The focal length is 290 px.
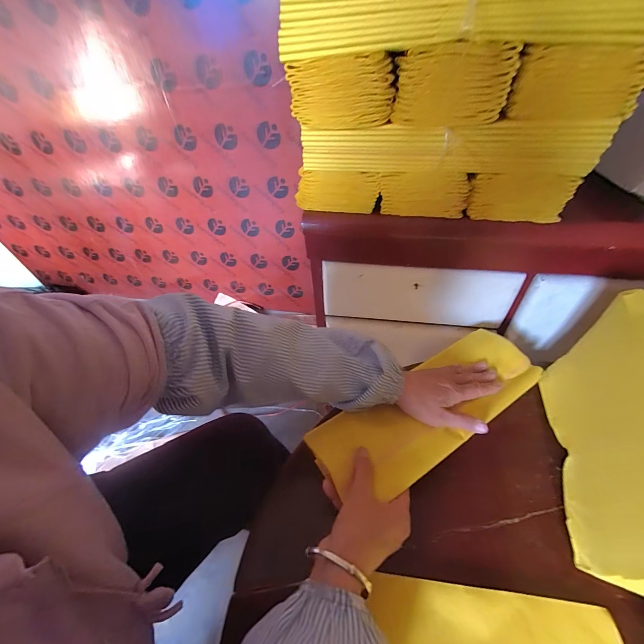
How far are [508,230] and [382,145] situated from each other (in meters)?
0.215

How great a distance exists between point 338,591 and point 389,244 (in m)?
0.422

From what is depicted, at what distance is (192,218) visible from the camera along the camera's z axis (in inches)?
43.04

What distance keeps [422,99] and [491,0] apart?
0.088 metres

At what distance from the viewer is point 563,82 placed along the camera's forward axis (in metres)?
0.301

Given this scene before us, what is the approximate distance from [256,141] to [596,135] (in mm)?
794

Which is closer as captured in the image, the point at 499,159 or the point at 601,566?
the point at 601,566

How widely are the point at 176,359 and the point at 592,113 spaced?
1.625 feet

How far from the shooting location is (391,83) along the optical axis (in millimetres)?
333

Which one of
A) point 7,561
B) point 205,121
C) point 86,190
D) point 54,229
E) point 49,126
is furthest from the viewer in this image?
point 54,229

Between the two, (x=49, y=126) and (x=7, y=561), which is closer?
(x=7, y=561)

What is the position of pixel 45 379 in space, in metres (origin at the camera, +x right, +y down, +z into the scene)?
(-0.173, 0.036, 0.180)

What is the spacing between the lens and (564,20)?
27.1 cm

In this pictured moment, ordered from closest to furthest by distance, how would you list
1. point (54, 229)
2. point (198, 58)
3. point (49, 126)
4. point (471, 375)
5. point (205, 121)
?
point (471, 375)
point (198, 58)
point (205, 121)
point (49, 126)
point (54, 229)

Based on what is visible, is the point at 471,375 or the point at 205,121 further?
the point at 205,121

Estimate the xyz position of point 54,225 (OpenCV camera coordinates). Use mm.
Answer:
(-1145, -414, 1237)

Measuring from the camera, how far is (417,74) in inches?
12.54

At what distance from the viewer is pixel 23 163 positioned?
105.3 centimetres

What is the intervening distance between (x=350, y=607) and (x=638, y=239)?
547 millimetres

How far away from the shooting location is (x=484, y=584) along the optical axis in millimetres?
298

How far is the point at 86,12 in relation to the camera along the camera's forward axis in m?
0.708

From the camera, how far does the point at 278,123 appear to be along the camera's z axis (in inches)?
30.66

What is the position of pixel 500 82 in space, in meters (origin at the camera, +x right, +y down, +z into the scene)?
(0.190, -0.254, 0.307)
